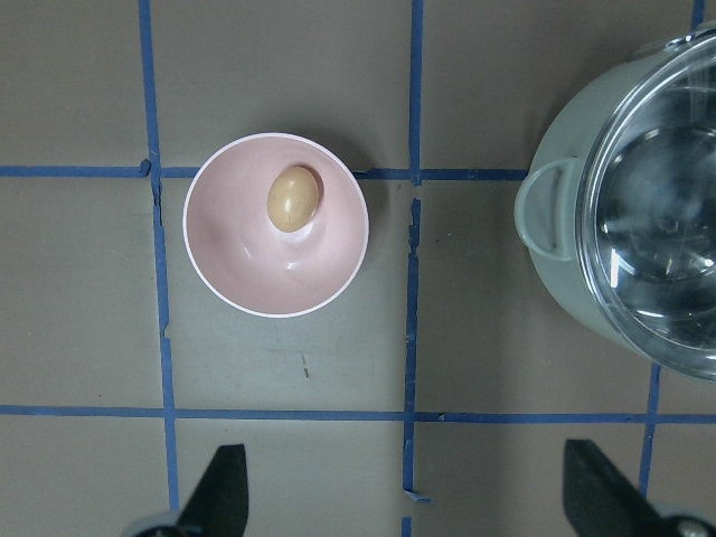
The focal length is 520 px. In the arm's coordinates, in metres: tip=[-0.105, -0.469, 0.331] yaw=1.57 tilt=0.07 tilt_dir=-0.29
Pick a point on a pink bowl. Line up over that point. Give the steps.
Pink bowl: at (266, 271)
Spot straight below the gripper: (381, 270)
Offset right in the picture: about -0.105 m
Offset up in the picture: about 0.003 m
Picture right, in the arm's axes = (cos(yaw), sin(yaw)) = (cos(1.57), sin(1.57)) = (0.001, 1.000)
Picture up, in the arm's axes = (-sin(yaw), cos(yaw)) = (-1.000, 0.001)
Move = offset right * picture right + offset up * picture up = -0.105 * (0.001, 1.000) + 0.003 * (-1.000, 0.001) = (-0.003, -0.105) m
Goal = tip + move = (-0.105, -0.469) + (-0.003, -0.105) = (-0.108, -0.574) m
Length of the move = sqrt((-0.003)^2 + (-0.105)^2) = 0.105 m
Lined up before moving (within 0.02 m)? 0.105 >= 0.02, so no
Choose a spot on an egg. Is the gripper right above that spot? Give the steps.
Egg: at (292, 204)
Spot straight below the gripper: (381, 270)
Offset right in the picture: about -0.075 m
Offset up in the picture: about 0.065 m
Picture right, in the arm's axes = (cos(yaw), sin(yaw)) = (cos(1.57), sin(1.57)) = (0.001, 1.000)
Picture up, in the arm's axes = (-sin(yaw), cos(yaw)) = (-1.000, 0.001)
Move = offset right * picture right + offset up * picture up = -0.075 * (0.001, 1.000) + 0.065 * (-1.000, 0.001) = (-0.065, -0.075) m
Goal = tip + move = (-0.105, -0.469) + (-0.065, -0.075) = (-0.170, -0.544) m
Length of the move = sqrt((-0.065)^2 + (-0.075)^2) = 0.099 m
Lined up (within 0.02 m)? 0.099 >= 0.02, so no
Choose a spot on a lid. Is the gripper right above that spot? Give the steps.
Lid: at (647, 195)
Spot straight below the gripper: (381, 270)
Offset right in the picture: about 0.224 m
Offset up in the picture: about 0.069 m
Picture right, in the arm's axes = (cos(yaw), sin(yaw)) = (cos(1.57), sin(1.57)) = (0.001, 1.000)
Picture up, in the arm's axes = (-sin(yaw), cos(yaw)) = (-1.000, 0.001)
Move = offset right * picture right + offset up * picture up = 0.224 * (0.001, 1.000) + 0.069 * (-1.000, 0.001) = (-0.069, 0.224) m
Goal = tip + move = (-0.105, -0.469) + (-0.069, 0.224) = (-0.174, -0.245) m
Length of the move = sqrt((-0.069)^2 + 0.224^2) = 0.234 m
Lined up (within 0.02 m)? 0.234 >= 0.02, so no
